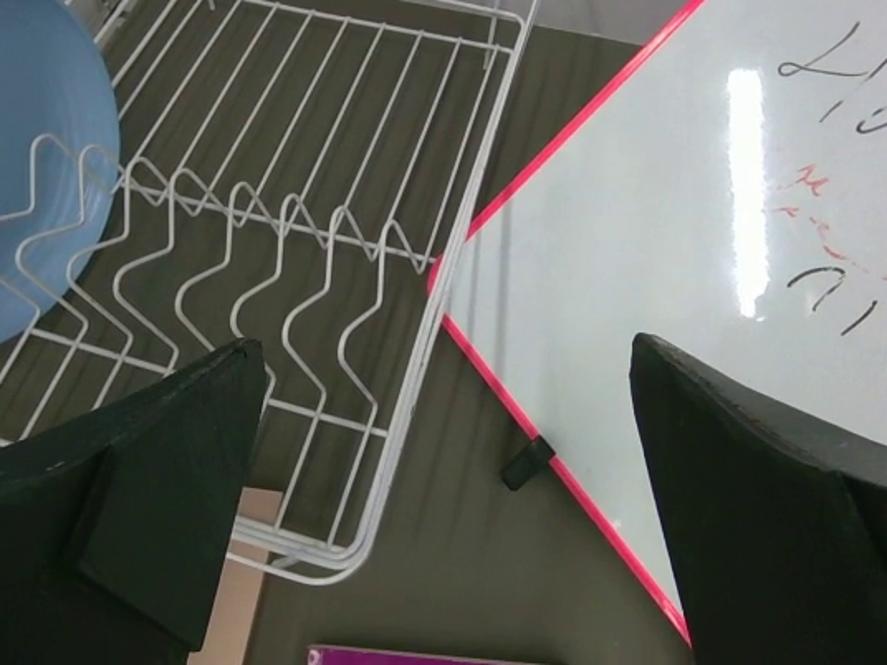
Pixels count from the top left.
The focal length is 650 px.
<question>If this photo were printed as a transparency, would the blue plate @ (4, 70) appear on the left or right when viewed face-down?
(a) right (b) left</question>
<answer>(a)</answer>
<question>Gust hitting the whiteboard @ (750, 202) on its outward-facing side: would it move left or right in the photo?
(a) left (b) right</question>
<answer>(a)</answer>
